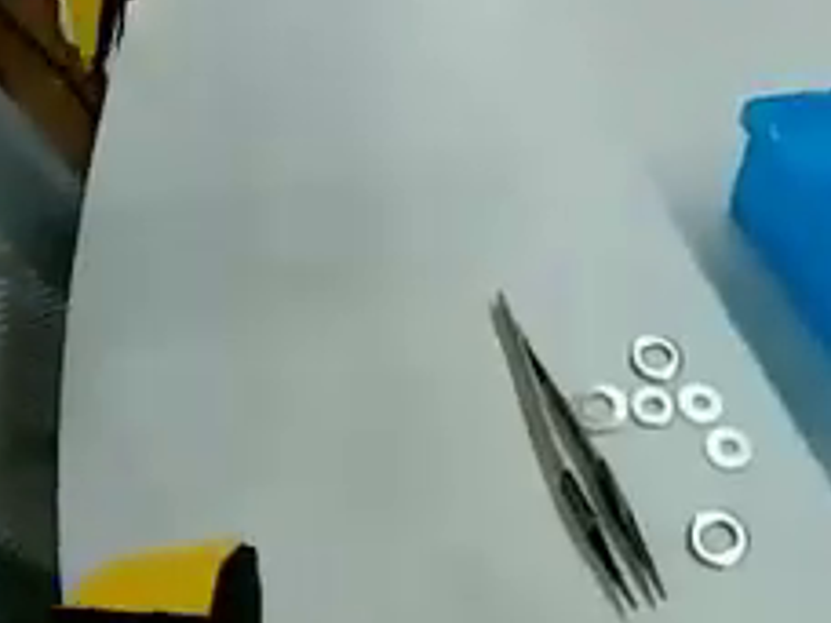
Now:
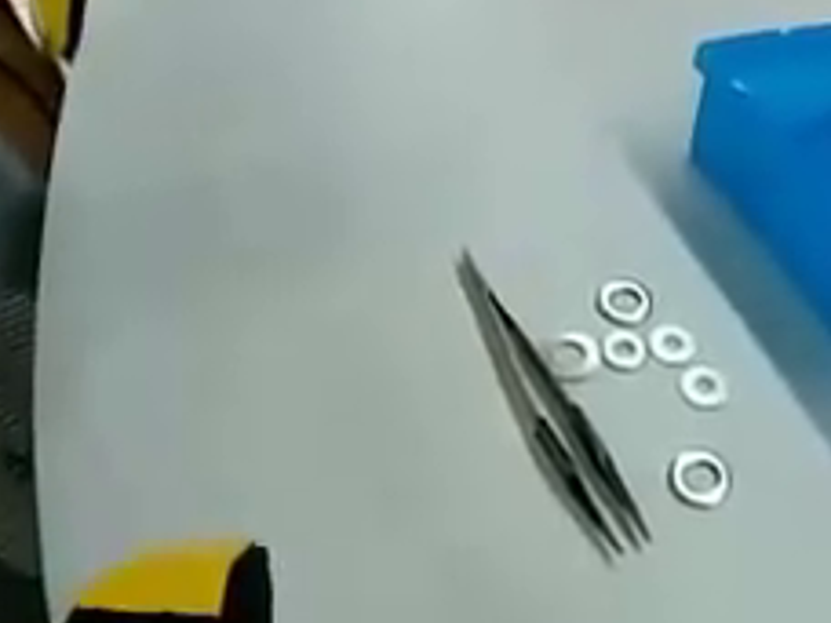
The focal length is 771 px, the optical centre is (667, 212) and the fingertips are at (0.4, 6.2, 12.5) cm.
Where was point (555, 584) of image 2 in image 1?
out of view
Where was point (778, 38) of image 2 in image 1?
[824, 98]
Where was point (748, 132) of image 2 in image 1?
[790, 192]
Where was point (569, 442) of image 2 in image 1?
[593, 496]
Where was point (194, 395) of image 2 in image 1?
[222, 412]
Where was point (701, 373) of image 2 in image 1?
[726, 434]
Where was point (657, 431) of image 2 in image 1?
[680, 490]
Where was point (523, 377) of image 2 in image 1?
[551, 428]
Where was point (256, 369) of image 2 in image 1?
[285, 394]
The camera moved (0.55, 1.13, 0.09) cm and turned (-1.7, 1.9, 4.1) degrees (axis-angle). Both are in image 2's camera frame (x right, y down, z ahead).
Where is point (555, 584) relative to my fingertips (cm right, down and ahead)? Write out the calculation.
Same point in image 1: out of view, so can't triangulate
Estimated depth ≈ 19.2 cm
Right of the camera ≈ -3.1 cm
Down from the camera ≈ 10.2 cm
From the fingertips = (right, down, depth) - fingertips = (-3.1, 10.2, 19.2) - (0.4, 6.2, 12.5) = (-3.5, 4.0, 6.7) cm
If I closed now, would that point be between the fingertips? no
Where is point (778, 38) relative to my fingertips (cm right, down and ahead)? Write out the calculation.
Same point in image 1: (824, 98)
Lens distortion: small
Corrected for the turn = (824, 98) rotated by (1.7, -1.9, -4.1) degrees = (789, 65)
Parallax in y = 65 - 38 = 27 px
Pixels from centre = 65 - 212 = -147 px
Depth = (focal length × move down - pixels from centre × move ahead) / parallax = (771 × 1.13 - (-147) × 0.09) / 27 = (871.23 - (-13.23)) / 27 = 884.46 / 27 = 32.8 cm
Right of the camera ≈ 4.8 cm
Down from the camera ≈ -7.6 cm
From the fingertips = (right, down, depth) - fingertips = (4.8, -7.6, 32.8) - (0.4, 6.2, 12.5) = (4.4, -13.8, 20.3) cm
If I closed now, would that point be between the fingertips? no
